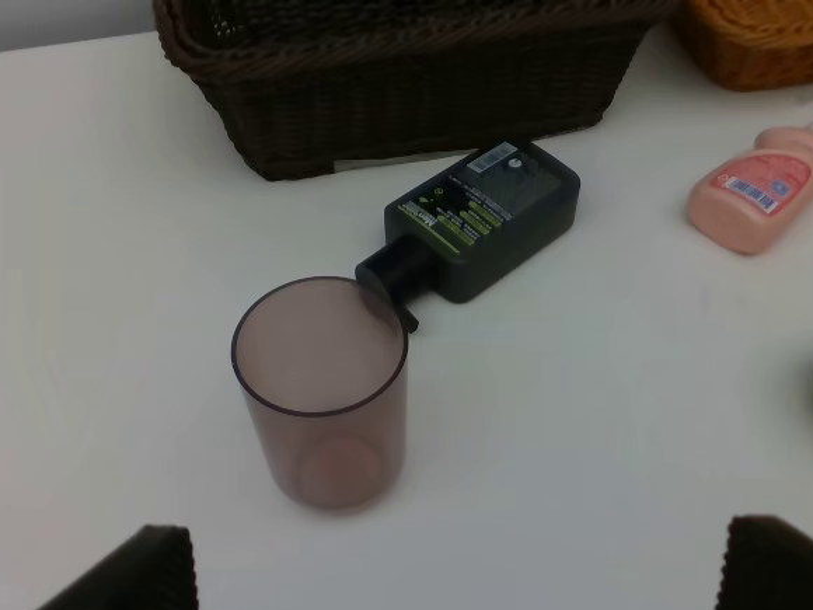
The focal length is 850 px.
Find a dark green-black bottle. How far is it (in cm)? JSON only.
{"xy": [484, 216], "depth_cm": 45.9}
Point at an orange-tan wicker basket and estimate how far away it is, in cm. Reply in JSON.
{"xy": [775, 48], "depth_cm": 53.9}
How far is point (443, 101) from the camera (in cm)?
50.7
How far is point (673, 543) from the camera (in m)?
0.39
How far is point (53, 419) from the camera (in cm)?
42.5
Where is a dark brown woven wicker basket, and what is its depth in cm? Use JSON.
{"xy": [428, 98], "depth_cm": 50.2}
